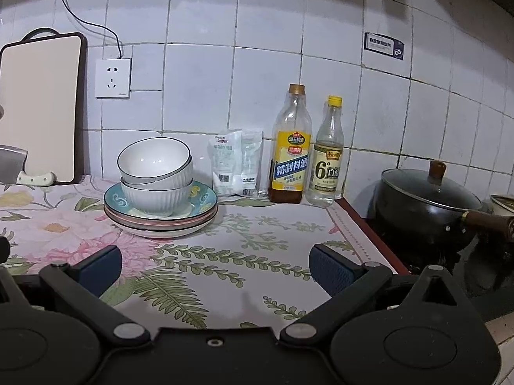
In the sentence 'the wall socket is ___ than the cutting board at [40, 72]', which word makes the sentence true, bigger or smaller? smaller
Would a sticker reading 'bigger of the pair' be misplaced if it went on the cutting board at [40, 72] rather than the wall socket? no
